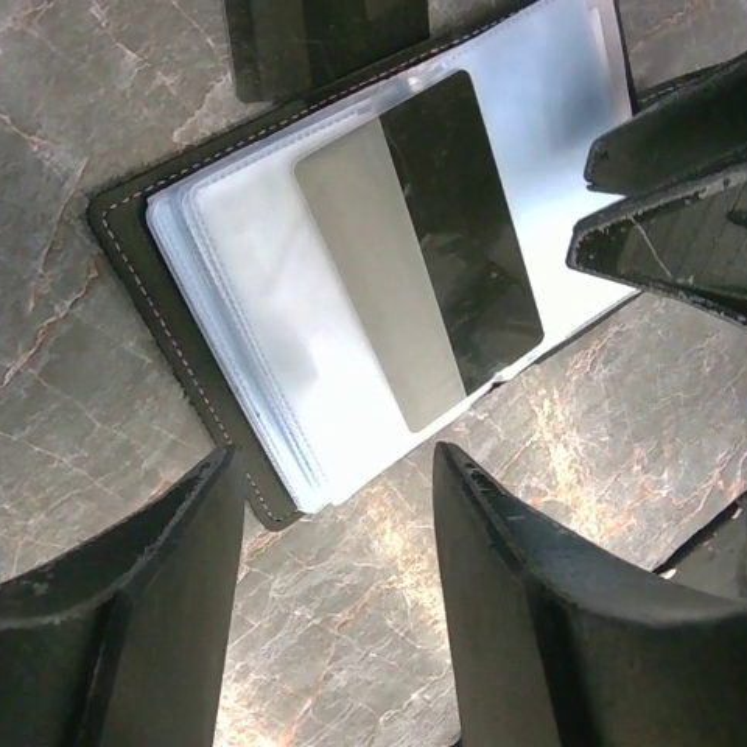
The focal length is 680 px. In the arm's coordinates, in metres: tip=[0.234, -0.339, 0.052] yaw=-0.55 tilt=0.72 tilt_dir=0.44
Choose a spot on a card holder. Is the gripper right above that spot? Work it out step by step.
Card holder: pixel (277, 315)
Where the gripper would land: (283, 413)
Error right in the picture ≈ -0.001 m
Error up in the picture ≈ 0.026 m
Picture right, in the arm's axes = (cos(yaw), sin(yaw)) = (cos(-0.55), sin(-0.55)) = (0.853, -0.523)
Picture up, in the arm's axes = (-sin(yaw), cos(yaw)) = (0.523, 0.853)
Move = error right · picture right + error up · picture up = -0.001 · (0.853, -0.523) + 0.026 · (0.523, 0.853) = (0.013, 0.023) m
New position = tip + move = (0.234, -0.339) + (0.013, 0.023) = (0.247, -0.316) m
Distance to move = √(0.013² + 0.023²) = 0.026 m
Lined up (within 0.02 m)? 0.026 ≥ 0.02, so no
